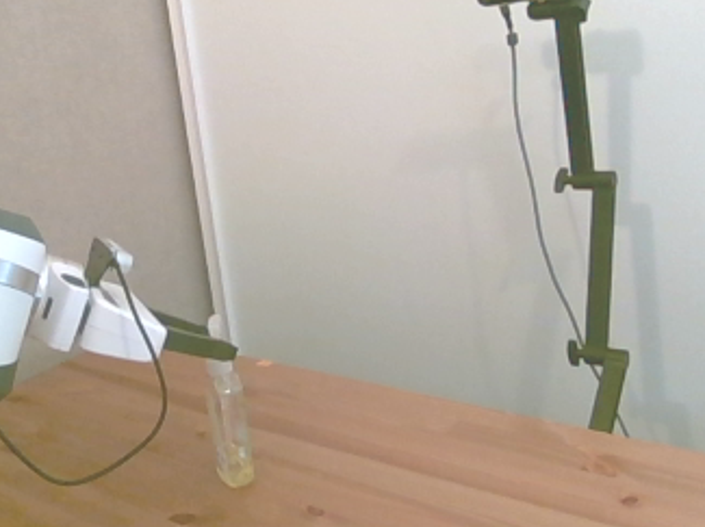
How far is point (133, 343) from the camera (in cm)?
80.7
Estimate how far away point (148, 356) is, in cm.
81.3
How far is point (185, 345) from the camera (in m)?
0.887
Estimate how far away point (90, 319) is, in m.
0.804
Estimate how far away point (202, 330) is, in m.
0.958
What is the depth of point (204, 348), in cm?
89.8
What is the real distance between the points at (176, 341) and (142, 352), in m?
0.076
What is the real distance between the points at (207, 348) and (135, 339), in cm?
11.3
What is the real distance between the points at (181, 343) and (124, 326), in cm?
9.6
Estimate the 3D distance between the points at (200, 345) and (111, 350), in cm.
12.0
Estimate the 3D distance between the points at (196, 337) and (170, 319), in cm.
6.4
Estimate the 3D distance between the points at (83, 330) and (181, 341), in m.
0.116
